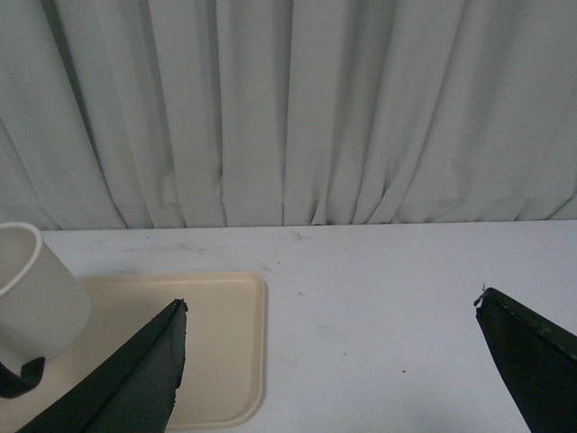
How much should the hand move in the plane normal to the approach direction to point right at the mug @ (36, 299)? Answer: Shift 20.8 cm left and 12.5 cm down.
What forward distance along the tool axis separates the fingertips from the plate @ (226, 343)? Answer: Roughly 21.4 cm.
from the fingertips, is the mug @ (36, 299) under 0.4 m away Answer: Yep
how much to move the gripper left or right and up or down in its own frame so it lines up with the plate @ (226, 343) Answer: It's 8.1 cm left and 26.3 cm down.
